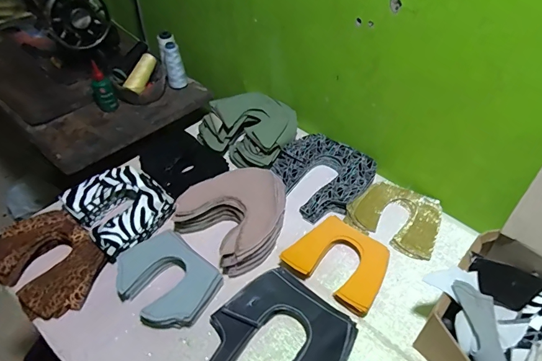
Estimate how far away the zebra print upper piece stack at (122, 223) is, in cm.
70.1
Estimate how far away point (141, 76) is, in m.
0.924
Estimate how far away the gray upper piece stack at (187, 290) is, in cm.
61.4
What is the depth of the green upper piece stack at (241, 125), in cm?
83.5
